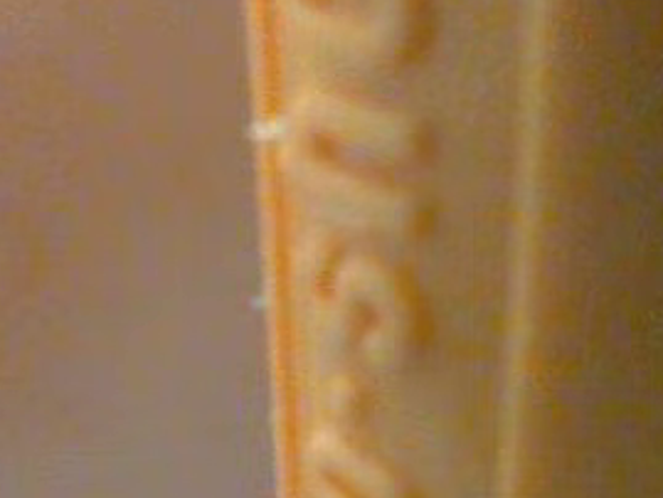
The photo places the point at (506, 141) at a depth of 1.9 inches.
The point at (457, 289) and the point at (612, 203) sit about 0.4 inches from each other.
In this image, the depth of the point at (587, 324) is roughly 1.9 inches.
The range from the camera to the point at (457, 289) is 2.1 inches.
